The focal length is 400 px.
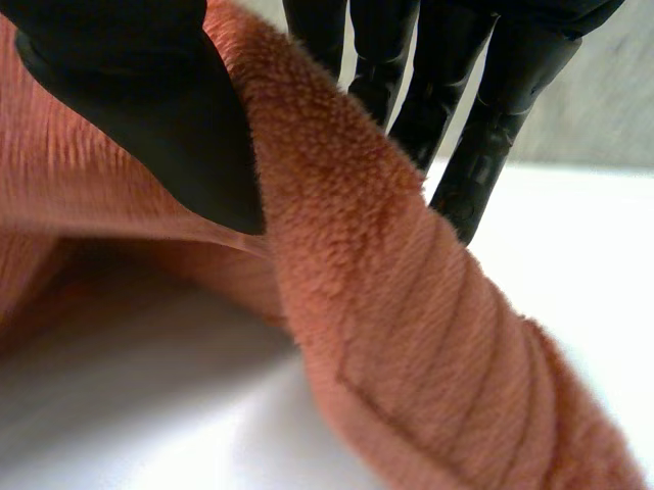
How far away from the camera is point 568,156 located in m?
0.550

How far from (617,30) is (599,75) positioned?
1.98 inches

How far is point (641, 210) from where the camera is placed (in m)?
0.387

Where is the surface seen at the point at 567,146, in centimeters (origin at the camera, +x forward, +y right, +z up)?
(54.8, 33.5, 13.1)

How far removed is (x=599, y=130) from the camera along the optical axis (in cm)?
52.0

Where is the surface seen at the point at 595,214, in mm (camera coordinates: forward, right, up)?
(386, 263, 26)

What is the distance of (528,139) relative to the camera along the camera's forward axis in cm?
57.3

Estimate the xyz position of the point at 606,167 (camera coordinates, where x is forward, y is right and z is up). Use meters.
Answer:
(0.527, 0.374, 0.098)

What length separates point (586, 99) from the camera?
0.519 meters

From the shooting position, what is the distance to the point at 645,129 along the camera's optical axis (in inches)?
19.39

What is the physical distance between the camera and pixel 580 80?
51.6cm

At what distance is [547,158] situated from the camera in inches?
22.29

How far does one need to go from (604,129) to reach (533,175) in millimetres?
105

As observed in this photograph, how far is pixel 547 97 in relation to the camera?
544 mm
